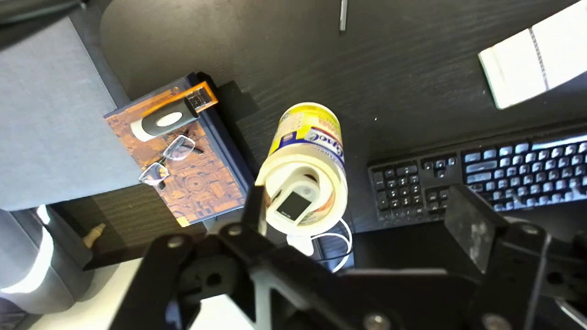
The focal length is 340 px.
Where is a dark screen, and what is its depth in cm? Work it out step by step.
Position in the image: (298, 200)
Endpoints: (285, 216), (302, 196)
Size in the image = √((302 − 285)² + (216 − 196)²) = 26 px
Physical size ≈ 3.0 cm
Depth = focal length × physical size / size in the image = 340 × 3.0 / 26 = 39.2 cm
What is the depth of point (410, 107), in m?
0.55
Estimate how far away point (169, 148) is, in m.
0.53
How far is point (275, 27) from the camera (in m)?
0.50
